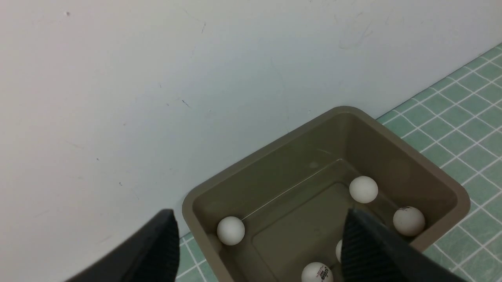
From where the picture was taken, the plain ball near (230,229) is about 51.1 cm away.
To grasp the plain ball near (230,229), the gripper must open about 4.1 cm.
